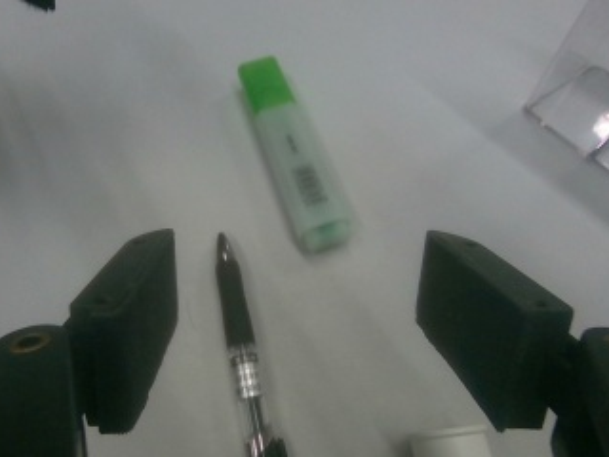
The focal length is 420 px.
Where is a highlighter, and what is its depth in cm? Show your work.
Position in the image: (309, 193)
Endpoints: (267, 163), (319, 142)
Apparent size = sqrt((319 - 267)**2 + (163 - 142)**2) = 56 px
Real size ~ 2.8 cm
Distance = focal length * real size / apparent size = 420 * 2.8 / 56 = 21.0 cm
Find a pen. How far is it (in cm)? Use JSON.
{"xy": [236, 318], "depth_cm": 17.4}
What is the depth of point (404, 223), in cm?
20.0
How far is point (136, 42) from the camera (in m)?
0.285
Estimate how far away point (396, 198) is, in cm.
20.7
